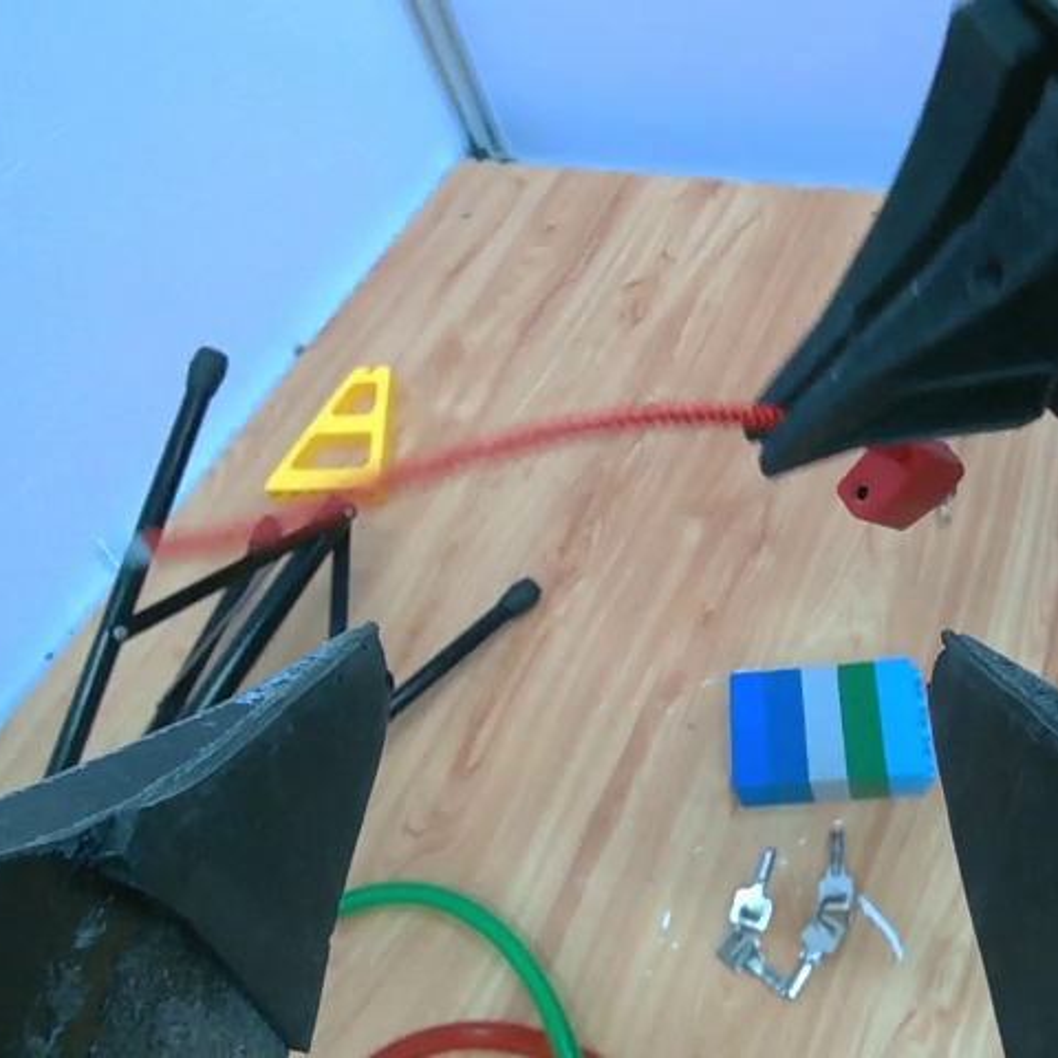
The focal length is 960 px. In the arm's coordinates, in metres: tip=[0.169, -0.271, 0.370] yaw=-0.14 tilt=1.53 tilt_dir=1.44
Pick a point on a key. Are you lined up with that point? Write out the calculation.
Key: at (752, 904)
Spot straight below the gripper: (851, 1041)
Error right in the image: about -0.041 m
Error up in the image: about 0.062 m
Image right, in the arm's axes = (cos(yaw), sin(yaw)) = (cos(-0.14), sin(-0.14)) = (0.990, -0.140)
Image up, in the arm's axes = (-sin(yaw), cos(yaw)) = (0.140, 0.990)
Move = error right * image right + error up * image up = -0.041 * (0.990, -0.140) + 0.062 * (0.140, 0.990) = (-0.032, 0.067) m
Goal = tip + move = (0.169, -0.271) + (-0.032, 0.067) = (0.137, -0.204) m
Length of the move = sqrt((-0.032)^2 + 0.067^2) = 0.074 m
Lined up (within 0.02 m)? 0.074 >= 0.02, so no
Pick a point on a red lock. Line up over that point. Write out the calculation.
Red lock: at (902, 479)
Spot straight below the gripper: (851, 1041)
Error right in the image: about 0.049 m
Error up in the image: about 0.114 m
Image right, in the arm's axes = (cos(yaw), sin(yaw)) = (cos(-0.14), sin(-0.14)) = (0.990, -0.140)
Image up, in the arm's axes = (-sin(yaw), cos(yaw)) = (0.140, 0.990)
Move = error right * image right + error up * image up = 0.049 * (0.990, -0.140) + 0.114 * (0.140, 0.990) = (0.064, 0.106) m
Goal = tip + move = (0.169, -0.271) + (0.064, 0.106) = (0.233, -0.165) m
Length of the move = sqrt(0.064^2 + 0.106^2) = 0.124 m
Lined up to begin with (within 0.02 m)? 0.124 >= 0.02, so no
